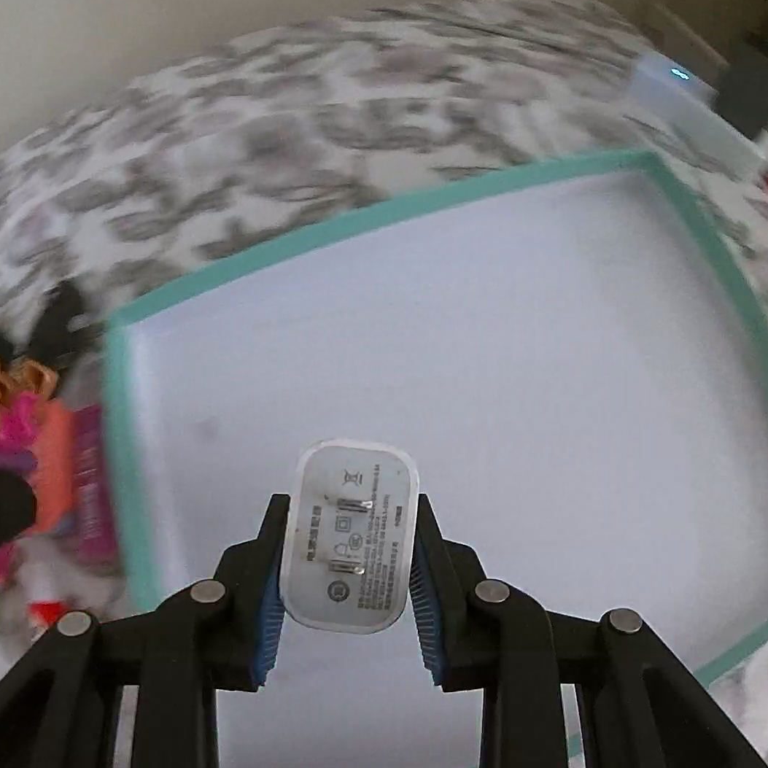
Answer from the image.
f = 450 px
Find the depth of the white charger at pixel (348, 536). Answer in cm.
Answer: 9.0 cm
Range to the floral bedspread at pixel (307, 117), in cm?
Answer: 23.9 cm
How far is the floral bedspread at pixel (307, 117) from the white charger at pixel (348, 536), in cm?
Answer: 24.8 cm
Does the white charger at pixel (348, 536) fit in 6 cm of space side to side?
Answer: Yes
